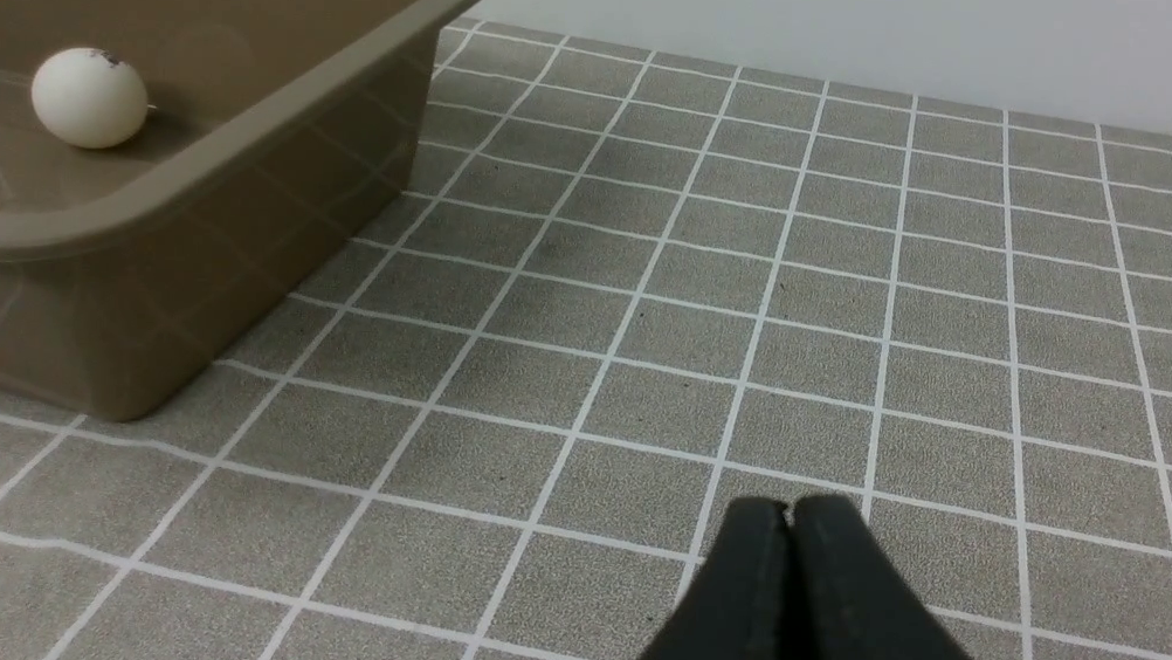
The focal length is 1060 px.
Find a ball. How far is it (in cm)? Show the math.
Pixel: (88, 97)
Endpoints: (67, 143), (111, 55)
Size in the image = √((111 − 67)² + (143 − 55)²) = 98 px
Physical size ≈ 3.9 cm
Distance = focal length × physical size ÷ size in the image = 1060 × 3.9 ÷ 98 = 42.2 cm
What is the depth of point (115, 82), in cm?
42.2
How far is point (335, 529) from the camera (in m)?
0.314
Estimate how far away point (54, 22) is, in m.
0.444
